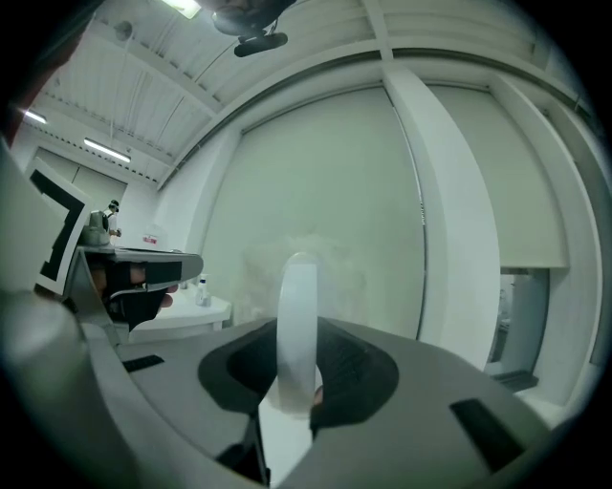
Compared with the spot at (x=213, y=185), is the spot at (x=300, y=223) closer to the camera? True or false?
=> True.
the depth at the spot at (x=275, y=160)?
=> 97.7 centimetres.
How far does the camera sit from the spot at (x=230, y=242)?
=> 94.9 centimetres.
Estimate how far the spot at (x=309, y=139) lies from the spot at (x=300, y=223) in the physical scene.
=> 64.8 centimetres.
Is the spot at (x=279, y=212) more distant from the camera than 130 centimetres? True or false?
=> False.
quick q: the spot at (x=211, y=147) farther from cam than the spot at (x=309, y=139)? True or false?
=> True.
